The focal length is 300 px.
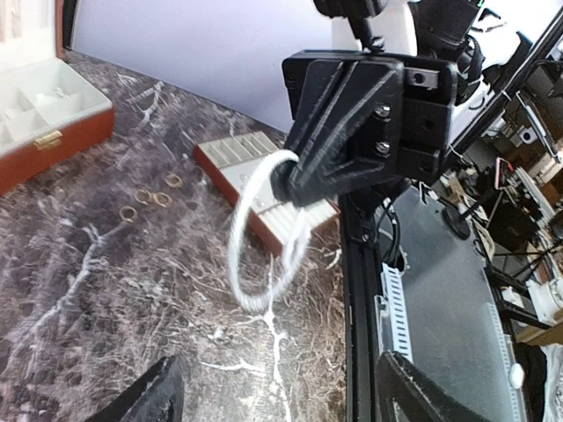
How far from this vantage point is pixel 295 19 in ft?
1.722

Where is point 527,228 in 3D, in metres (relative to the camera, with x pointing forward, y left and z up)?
(2.628, -2.919, -0.184)

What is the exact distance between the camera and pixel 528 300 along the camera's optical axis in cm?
69.5

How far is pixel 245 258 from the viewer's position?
0.384 metres

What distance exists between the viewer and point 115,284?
284 millimetres

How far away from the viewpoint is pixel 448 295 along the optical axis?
527 mm

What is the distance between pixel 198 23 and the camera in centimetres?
53.8

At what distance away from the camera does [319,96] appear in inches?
5.19

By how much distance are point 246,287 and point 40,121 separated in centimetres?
36.8

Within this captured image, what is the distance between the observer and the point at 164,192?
390mm

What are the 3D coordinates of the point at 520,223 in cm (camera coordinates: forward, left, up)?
(262.8, -278.4, -13.1)

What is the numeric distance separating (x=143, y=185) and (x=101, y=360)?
0.232 metres

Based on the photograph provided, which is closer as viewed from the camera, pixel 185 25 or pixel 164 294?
pixel 164 294

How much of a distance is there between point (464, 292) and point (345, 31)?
0.627 m

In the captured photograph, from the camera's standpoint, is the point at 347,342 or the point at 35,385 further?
the point at 347,342

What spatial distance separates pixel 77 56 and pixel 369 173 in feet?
2.197

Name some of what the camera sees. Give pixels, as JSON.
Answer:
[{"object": "blurred hoop", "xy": [236, 250]}]

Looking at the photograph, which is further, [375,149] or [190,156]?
[190,156]
